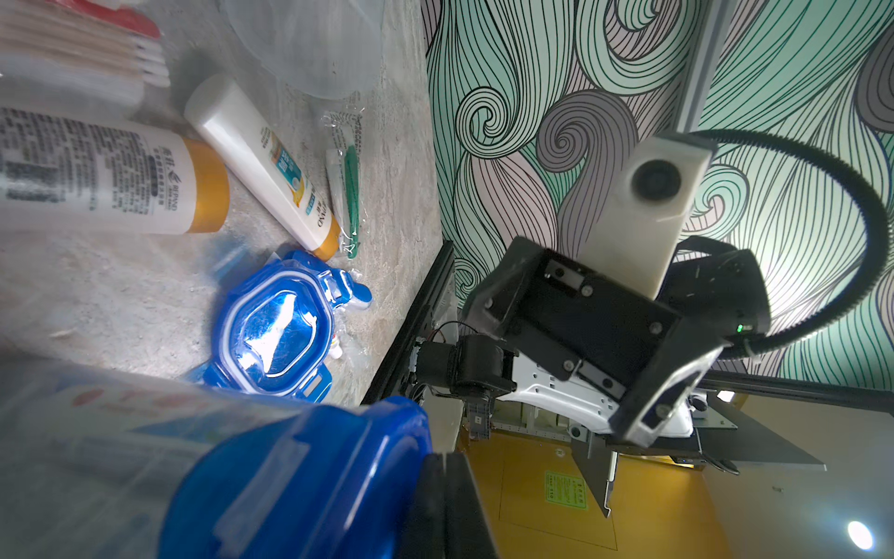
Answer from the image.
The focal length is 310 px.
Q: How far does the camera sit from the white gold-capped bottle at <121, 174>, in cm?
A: 11.2
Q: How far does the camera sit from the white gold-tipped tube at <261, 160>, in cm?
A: 17.2
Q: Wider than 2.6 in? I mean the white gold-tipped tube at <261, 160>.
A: no
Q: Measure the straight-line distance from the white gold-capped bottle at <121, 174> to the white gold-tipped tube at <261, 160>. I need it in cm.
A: 6.7
